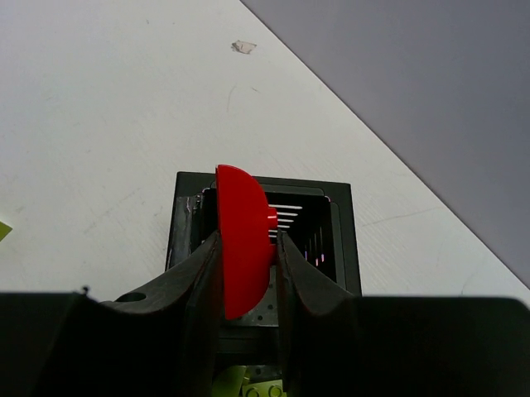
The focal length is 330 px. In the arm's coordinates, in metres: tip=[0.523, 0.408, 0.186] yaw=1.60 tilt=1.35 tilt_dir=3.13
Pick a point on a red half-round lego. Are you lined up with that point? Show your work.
Red half-round lego: at (242, 223)
Spot straight below the gripper: (251, 239)
Error right in the picture ≈ -0.006 m
Error up in the picture ≈ 0.000 m
Picture right, in the arm's axes = (cos(yaw), sin(yaw)) = (cos(1.60), sin(1.60)) = (-0.029, 1.000)
Picture up, in the arm's axes = (-sin(yaw), cos(yaw)) = (-1.000, -0.029)
Move = error right × picture right + error up × picture up = -0.006 × (-0.029, 1.000) + 0.000 × (-1.000, -0.029) = (0.000, -0.006) m
Target = tip + move = (0.523, 0.408) + (0.000, -0.006) = (0.523, 0.402) m
Distance to move = √(0.000² + (-0.006)²) = 0.006 m
Lined up (within 0.02 m)? 0.006 < 0.02, so yes
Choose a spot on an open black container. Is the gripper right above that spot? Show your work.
Open black container: at (340, 223)
Spot straight below the gripper: (251, 239)
Error right in the picture ≈ 0.056 m
Error up in the picture ≈ 0.022 m
Picture right, in the arm's axes = (cos(yaw), sin(yaw)) = (cos(1.60), sin(1.60)) = (-0.029, 1.000)
Picture up, in the arm's axes = (-sin(yaw), cos(yaw)) = (-1.000, -0.029)
Move = error right × picture right + error up × picture up = 0.056 × (-0.029, 1.000) + 0.022 × (-1.000, -0.029) = (-0.024, 0.055) m
Target = tip + move = (0.523, 0.408) + (-0.024, 0.055) = (0.499, 0.463) m
Distance to move = √((-0.024)² + 0.055²) = 0.060 m
Lined up (within 0.02 m)? 0.060 ≥ 0.02, so no
